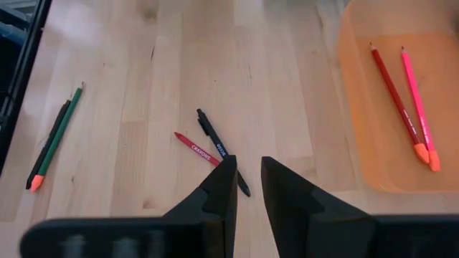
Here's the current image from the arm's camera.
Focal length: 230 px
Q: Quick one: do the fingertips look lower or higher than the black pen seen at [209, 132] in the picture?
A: Lower.
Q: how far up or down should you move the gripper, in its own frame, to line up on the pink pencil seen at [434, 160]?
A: Down 83 millimeters.
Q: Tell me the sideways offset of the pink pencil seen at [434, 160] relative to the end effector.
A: Right 243 millimeters.
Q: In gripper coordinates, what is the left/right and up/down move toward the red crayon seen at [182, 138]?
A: Left 79 millimeters, down 79 millimeters.
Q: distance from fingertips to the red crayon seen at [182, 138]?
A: Around 243 millimeters.
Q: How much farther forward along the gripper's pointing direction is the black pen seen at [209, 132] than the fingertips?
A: Around 216 millimeters.
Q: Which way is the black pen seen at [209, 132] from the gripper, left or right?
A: Left.
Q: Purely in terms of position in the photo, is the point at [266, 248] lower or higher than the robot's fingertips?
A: Lower.
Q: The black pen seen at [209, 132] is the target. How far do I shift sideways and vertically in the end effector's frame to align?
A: Left 39 millimeters, down 69 millimeters.
